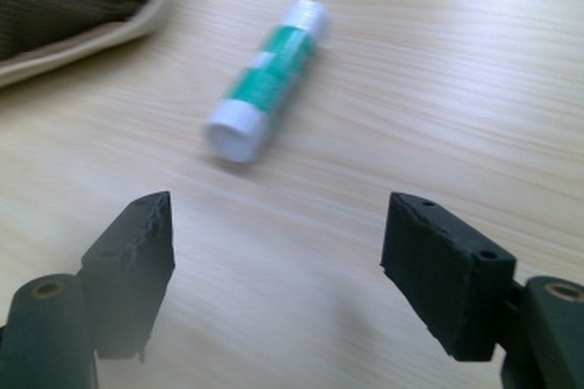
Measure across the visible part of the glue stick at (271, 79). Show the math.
True size ~ 2.3 cm
Edge pixels: (248, 67), (291, 90)
Apparent size = sqrt((291 - 248)**2 + (90 - 67)**2) = 49 px
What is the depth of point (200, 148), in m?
0.171
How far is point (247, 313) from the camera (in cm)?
12.9
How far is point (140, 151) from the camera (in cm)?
17.1
